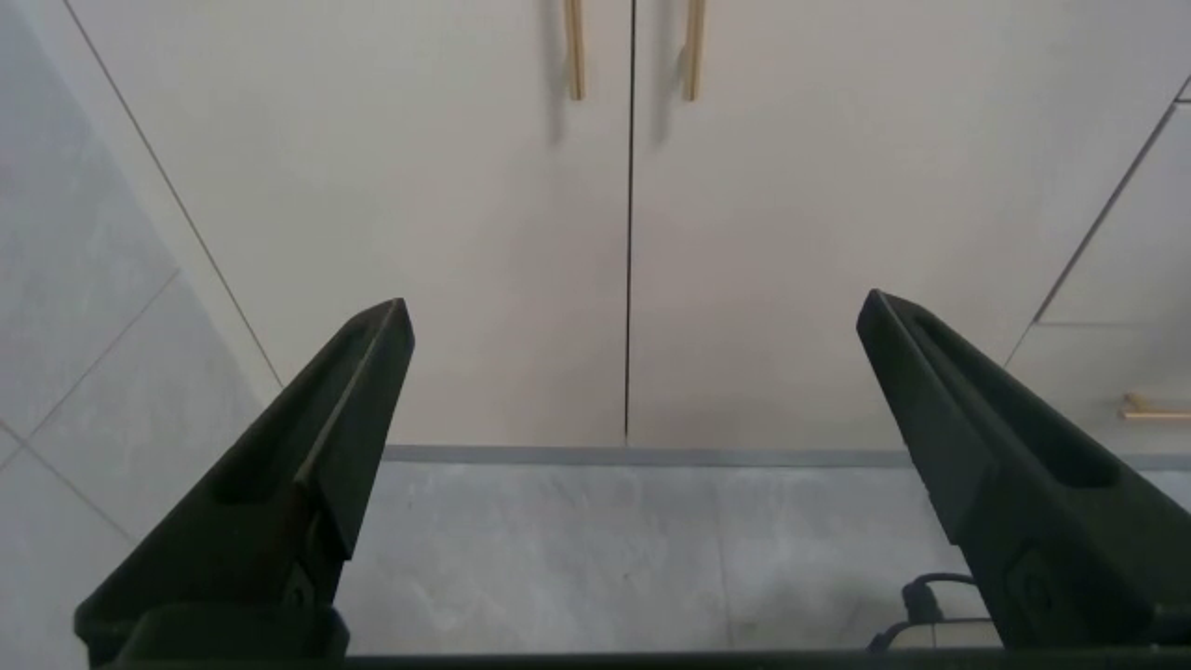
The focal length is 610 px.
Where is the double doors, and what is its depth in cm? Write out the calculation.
Pixel: (784, 242)
Endpoints: (194, 225), (1091, 225)
Span in pixels = 1091 - 194 = 897 px
True span: about 76.1 cm
Depth = focal length * true span / span in pixels = 610 * 76.1 / 897 = 51.8 cm
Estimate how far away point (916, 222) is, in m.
0.504
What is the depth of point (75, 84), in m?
0.439
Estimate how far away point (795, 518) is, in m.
0.775
